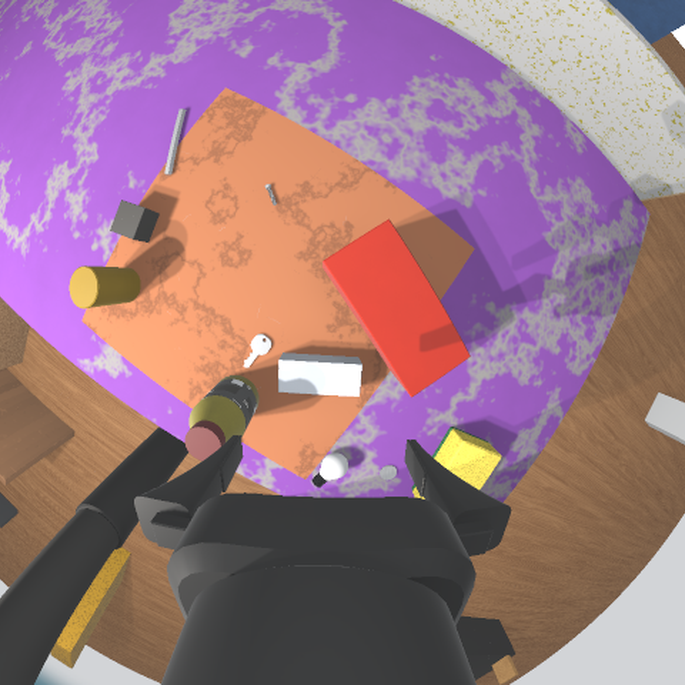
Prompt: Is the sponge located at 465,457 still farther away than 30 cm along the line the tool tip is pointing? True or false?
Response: false

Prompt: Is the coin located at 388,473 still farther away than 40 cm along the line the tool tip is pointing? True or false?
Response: false

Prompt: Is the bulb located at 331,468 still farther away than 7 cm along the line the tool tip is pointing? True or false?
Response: true

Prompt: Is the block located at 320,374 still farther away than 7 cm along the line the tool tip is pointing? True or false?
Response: true

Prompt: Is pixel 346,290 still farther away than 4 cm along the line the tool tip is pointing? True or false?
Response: true

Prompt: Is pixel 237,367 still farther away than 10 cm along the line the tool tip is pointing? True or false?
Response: true

